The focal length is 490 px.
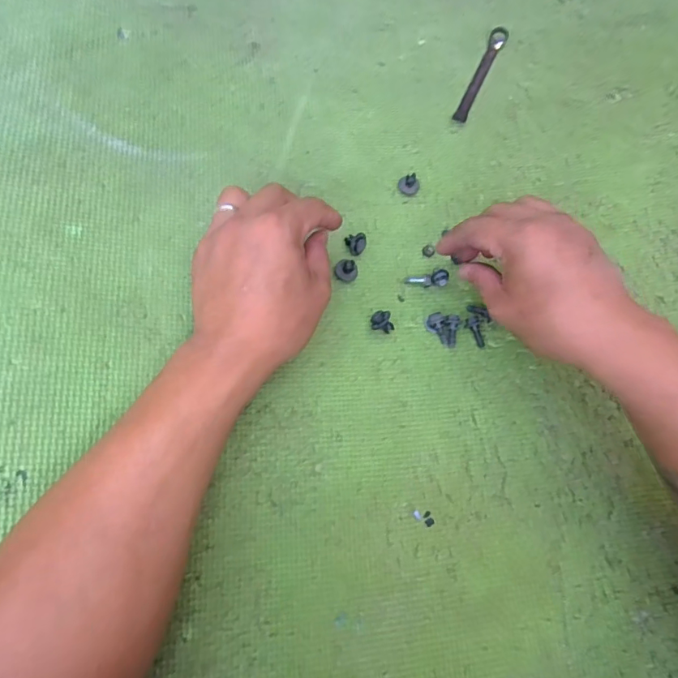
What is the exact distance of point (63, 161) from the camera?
0.362 meters

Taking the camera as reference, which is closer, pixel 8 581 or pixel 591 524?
pixel 8 581

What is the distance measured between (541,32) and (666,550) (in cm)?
53.3

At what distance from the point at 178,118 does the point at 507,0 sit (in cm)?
42.2

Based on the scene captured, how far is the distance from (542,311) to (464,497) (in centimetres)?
15.0

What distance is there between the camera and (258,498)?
1.110 feet

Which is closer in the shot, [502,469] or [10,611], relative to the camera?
[10,611]

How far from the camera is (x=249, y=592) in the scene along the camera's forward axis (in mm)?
321

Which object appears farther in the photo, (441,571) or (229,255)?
(441,571)

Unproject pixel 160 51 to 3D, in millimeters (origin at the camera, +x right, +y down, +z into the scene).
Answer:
(-159, -257, 437)

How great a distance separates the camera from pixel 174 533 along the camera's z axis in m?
0.261

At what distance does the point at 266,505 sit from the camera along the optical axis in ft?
1.114

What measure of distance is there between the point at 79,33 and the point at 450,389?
42.8 cm

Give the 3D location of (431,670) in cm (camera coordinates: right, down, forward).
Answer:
(6.3, 22.4, 32.9)

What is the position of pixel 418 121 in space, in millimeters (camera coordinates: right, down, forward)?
(80, -218, 488)

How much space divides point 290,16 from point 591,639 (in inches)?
24.16

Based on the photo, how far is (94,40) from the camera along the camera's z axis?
0.412 metres

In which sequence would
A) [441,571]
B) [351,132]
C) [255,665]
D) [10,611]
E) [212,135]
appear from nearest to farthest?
1. [10,611]
2. [255,665]
3. [441,571]
4. [212,135]
5. [351,132]

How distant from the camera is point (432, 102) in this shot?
0.499 m

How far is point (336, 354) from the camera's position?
0.386 meters

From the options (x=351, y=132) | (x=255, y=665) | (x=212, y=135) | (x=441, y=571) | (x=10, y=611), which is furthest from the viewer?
(x=351, y=132)

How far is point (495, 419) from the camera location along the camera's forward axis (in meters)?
0.390

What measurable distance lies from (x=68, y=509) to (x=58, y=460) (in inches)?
2.52
